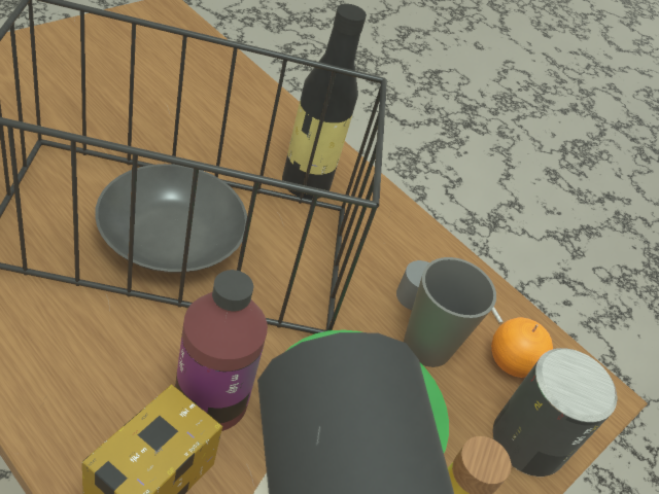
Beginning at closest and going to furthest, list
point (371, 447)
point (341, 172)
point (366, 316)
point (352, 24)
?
point (371, 447) → point (352, 24) → point (366, 316) → point (341, 172)

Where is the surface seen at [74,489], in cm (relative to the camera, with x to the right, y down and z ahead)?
(-20.4, 19.4, 61.2)

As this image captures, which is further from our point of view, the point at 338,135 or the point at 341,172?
the point at 341,172

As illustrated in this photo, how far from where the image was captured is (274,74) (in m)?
2.501

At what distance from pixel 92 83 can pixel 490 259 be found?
4.628 feet

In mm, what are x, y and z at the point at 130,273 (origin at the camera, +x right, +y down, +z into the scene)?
(-189, 25, 725)

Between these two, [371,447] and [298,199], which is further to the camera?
[298,199]

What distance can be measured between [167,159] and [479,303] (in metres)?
0.331

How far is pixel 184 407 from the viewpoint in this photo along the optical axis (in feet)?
1.994

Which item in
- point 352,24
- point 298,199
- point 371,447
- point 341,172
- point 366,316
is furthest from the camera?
point 341,172

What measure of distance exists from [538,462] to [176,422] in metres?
0.327

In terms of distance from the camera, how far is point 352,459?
0.852 ft

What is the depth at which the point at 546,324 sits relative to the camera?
0.848m

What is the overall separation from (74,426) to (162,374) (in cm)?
8.9

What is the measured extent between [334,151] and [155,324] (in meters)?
0.278

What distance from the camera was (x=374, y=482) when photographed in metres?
0.254

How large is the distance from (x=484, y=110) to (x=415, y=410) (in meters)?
2.455

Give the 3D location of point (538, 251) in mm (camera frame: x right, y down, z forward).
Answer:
(599, 13, 2196)

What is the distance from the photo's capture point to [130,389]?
683 millimetres

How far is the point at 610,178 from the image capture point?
8.260 ft

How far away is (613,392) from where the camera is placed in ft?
2.159

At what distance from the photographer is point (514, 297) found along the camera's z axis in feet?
2.838
